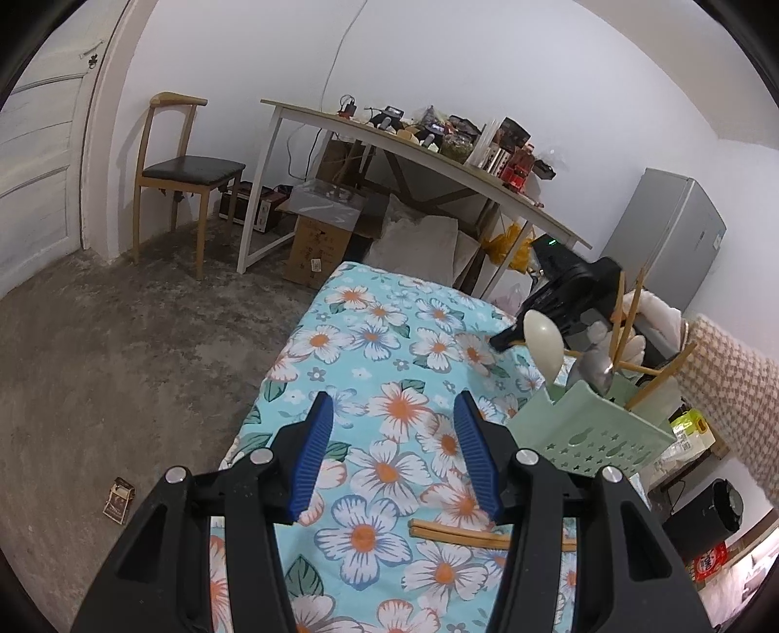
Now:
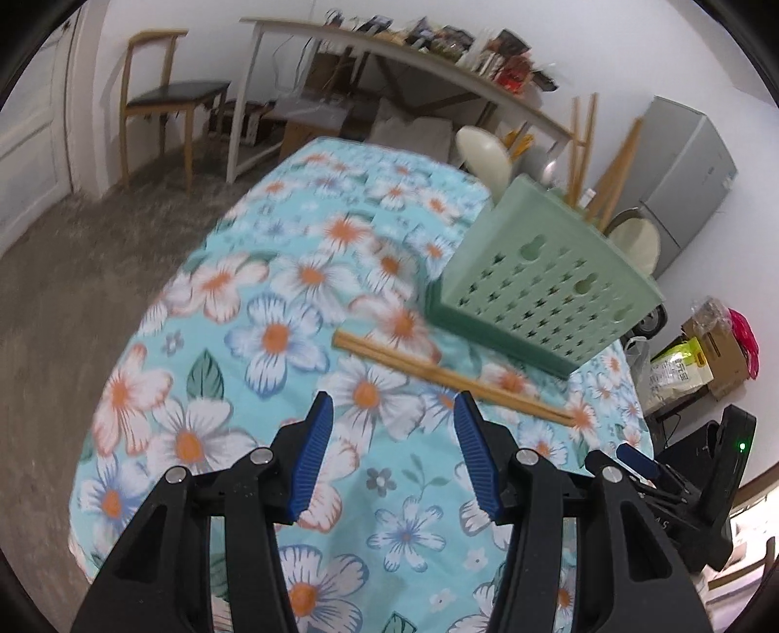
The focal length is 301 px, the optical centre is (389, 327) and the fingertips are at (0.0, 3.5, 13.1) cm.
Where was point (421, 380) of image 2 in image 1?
[481, 549]
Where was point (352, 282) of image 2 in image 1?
[421, 472]
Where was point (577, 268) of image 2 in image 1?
[612, 440]
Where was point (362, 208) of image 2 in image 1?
[414, 375]
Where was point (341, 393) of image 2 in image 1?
[425, 576]
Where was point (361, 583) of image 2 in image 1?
out of view
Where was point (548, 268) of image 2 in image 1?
[589, 446]
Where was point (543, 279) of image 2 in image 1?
[583, 453]
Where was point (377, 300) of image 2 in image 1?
[444, 487]
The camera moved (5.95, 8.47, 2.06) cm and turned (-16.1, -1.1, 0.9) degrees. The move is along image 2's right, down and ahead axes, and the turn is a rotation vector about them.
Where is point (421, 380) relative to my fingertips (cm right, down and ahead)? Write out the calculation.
Match in image 1: (481, 549)
Lens distortion: too large to triangulate
Depth ~ 20.8 cm
Right of the camera = (x - centre x) * depth / focal length = (421 - 389) * 20.8 / 301 = 2.2 cm
Down from the camera = (y - centre y) * depth / focal length = (380 - 327) * 20.8 / 301 = 3.7 cm
From the fingertips = (right, down, depth) - fingertips = (2.2, 3.7, 20.8) - (0.0, 3.5, 13.1) = (2.2, 0.2, 7.7) cm
Would the fingertips close on that exact spot? no
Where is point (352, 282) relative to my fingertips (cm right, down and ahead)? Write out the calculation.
Match in image 1: (421, 472)
Lens distortion: too large to triangulate
Depth ~ 22.6 cm
Right of the camera = (x - centre x) * depth / focal length = (352 - 389) * 22.6 / 301 = -2.8 cm
Down from the camera = (y - centre y) * depth / focal length = (282 - 327) * 22.6 / 301 = -3.4 cm
From the fingertips = (right, down, depth) - fingertips = (-2.8, -3.4, 22.6) - (0.0, 3.5, 13.1) = (-2.8, -6.9, 9.5) cm
Would the fingertips close on that exact spot? no
